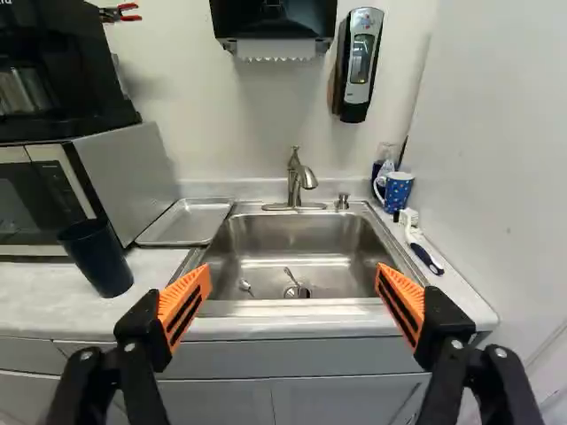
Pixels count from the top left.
Query: Which way should a virtual pan shift the view, left or right, so that the cup drifts toward the centre?
Result: left
Query: Which vertical line of a 3x3 composition grid lies farther from the cup: right or left?
Result: right
